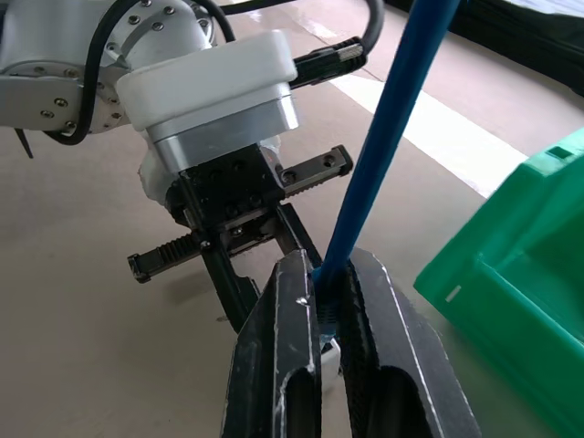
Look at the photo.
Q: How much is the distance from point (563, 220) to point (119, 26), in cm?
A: roughly 27.7 cm
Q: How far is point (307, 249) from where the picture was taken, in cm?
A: 15.7 cm from the camera.
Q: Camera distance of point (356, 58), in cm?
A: Around 13.5 cm.
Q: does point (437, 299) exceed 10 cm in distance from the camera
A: Yes.
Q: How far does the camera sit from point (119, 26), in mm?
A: It's 164 mm away.
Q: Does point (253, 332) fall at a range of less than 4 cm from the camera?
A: No.
